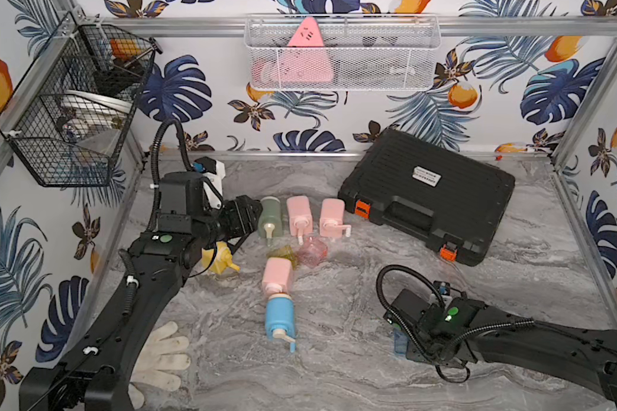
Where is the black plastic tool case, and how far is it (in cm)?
(469, 203), 104.9 cm
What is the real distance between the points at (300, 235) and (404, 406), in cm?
43.4
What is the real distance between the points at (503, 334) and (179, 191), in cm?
47.8
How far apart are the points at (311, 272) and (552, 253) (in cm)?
57.1
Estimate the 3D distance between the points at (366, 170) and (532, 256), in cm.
44.5
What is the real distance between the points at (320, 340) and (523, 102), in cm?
79.5
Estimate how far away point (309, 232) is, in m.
1.063
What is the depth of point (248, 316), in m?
0.942
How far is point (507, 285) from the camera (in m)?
0.995
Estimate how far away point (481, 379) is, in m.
0.866
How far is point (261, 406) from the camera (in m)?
0.831
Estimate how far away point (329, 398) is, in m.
0.840
